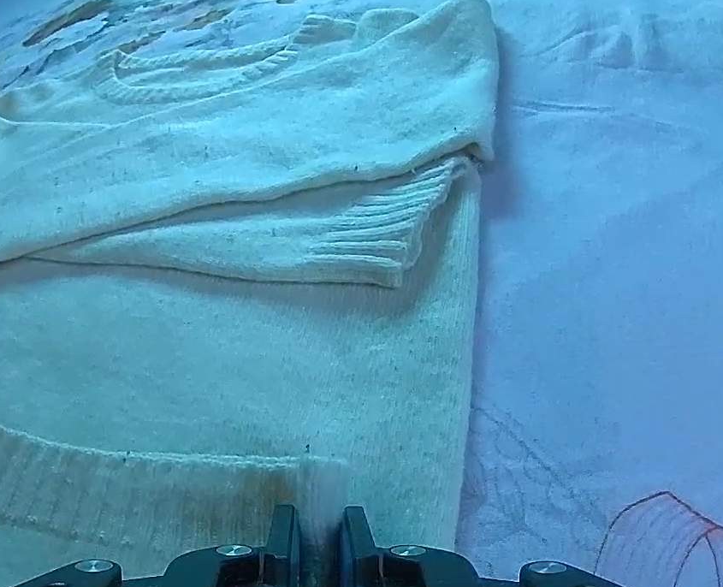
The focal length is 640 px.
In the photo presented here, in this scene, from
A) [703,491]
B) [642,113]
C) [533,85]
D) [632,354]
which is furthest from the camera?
[533,85]

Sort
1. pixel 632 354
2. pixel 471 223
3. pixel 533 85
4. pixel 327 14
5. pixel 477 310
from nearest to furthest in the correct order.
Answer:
pixel 632 354, pixel 477 310, pixel 471 223, pixel 533 85, pixel 327 14

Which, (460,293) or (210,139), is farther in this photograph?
(210,139)

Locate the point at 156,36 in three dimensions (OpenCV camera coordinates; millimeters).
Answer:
(-170, -224, 496)

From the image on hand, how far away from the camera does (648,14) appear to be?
1.172 ft

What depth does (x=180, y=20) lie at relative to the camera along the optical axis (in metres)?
0.52

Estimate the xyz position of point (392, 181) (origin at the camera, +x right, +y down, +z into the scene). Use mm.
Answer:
(13, -46, 261)

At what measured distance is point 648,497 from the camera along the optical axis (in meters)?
0.15

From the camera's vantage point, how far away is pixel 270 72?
1.246 feet

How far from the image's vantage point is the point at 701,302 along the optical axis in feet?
0.62

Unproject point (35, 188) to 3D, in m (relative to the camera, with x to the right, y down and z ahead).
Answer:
(-0.180, -0.063, 0.323)

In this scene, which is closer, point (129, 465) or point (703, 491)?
point (703, 491)

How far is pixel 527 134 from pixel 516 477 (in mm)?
169

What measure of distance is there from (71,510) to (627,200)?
0.23 metres

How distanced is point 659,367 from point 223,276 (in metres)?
0.16

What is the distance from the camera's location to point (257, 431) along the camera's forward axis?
0.19 meters

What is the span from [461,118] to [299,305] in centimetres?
11.5

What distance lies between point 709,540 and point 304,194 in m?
0.20

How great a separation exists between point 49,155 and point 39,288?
125 millimetres

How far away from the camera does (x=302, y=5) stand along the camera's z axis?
0.47 metres

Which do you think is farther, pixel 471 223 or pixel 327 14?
pixel 327 14

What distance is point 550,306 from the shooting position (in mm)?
200

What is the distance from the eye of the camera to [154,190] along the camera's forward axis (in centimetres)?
28.7
